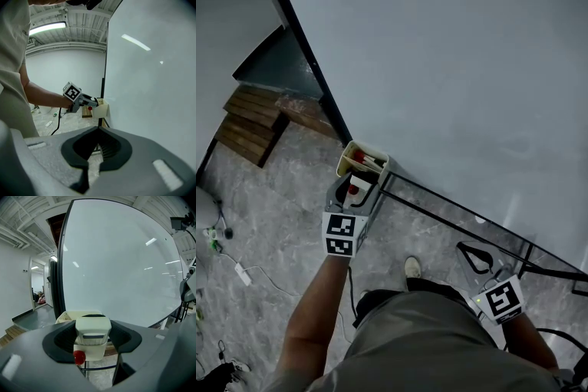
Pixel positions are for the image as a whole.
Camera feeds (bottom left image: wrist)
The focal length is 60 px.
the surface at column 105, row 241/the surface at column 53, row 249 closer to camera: The surface at column 105, row 241
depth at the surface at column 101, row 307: 7.7 inches
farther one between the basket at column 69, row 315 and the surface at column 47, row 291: The surface at column 47, row 291
